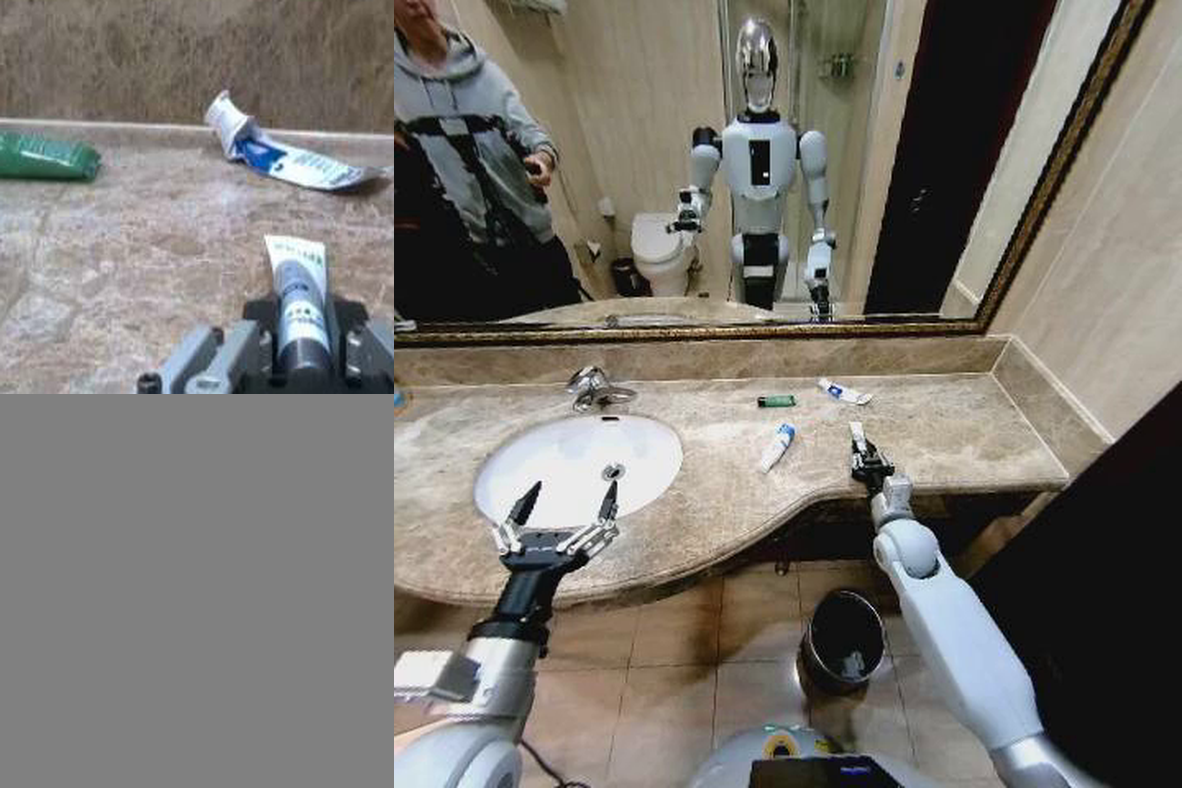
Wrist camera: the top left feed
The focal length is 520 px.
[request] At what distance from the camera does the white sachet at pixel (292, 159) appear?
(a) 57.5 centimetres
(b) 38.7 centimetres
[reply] b
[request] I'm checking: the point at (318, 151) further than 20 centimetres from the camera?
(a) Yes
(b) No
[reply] a
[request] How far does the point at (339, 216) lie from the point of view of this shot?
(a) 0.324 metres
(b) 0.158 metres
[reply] a
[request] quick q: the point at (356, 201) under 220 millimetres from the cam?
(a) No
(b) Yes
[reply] a
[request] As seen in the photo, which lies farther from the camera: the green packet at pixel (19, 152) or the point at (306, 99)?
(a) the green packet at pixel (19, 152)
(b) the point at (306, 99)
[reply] b
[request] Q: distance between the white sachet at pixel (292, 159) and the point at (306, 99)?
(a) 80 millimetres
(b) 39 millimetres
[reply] a
